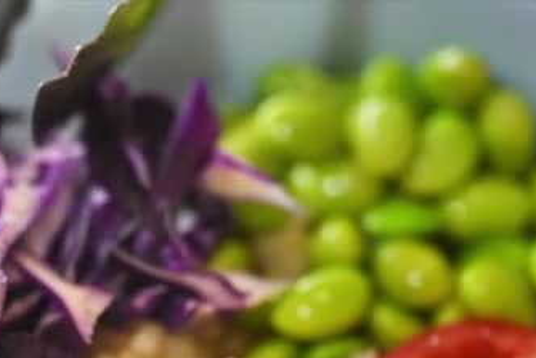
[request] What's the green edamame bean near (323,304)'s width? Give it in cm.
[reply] 1.0 centimetres
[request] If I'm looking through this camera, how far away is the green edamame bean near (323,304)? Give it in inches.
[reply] 12.0 inches
